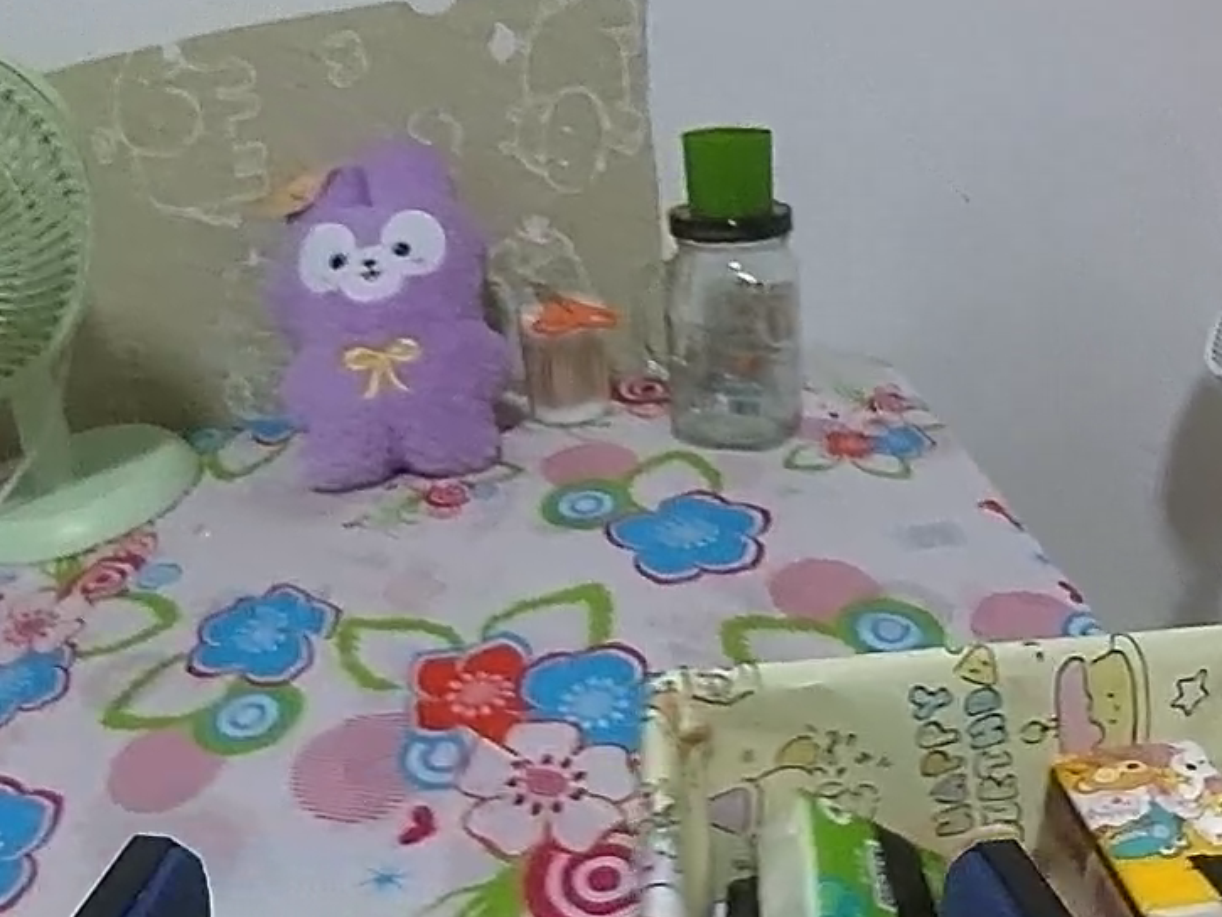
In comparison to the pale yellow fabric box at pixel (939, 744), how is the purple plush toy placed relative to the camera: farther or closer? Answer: farther
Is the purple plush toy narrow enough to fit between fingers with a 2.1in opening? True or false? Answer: False
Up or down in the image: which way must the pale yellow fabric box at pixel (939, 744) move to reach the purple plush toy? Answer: up
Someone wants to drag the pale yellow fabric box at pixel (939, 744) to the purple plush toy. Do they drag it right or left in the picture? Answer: left
